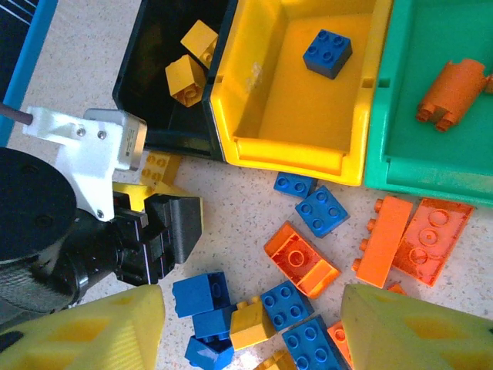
Which of the image's two halves, right or left, should you print if you want the blue lego at (327, 54) out of the print? left
After applying np.flipud to the image, which would appear higher, the blue lego at (327, 54) or the blue brick at (320, 211)? the blue brick
To put the blue lego at (327, 54) at the image centre by turning the camera, should the camera turn left or right? right
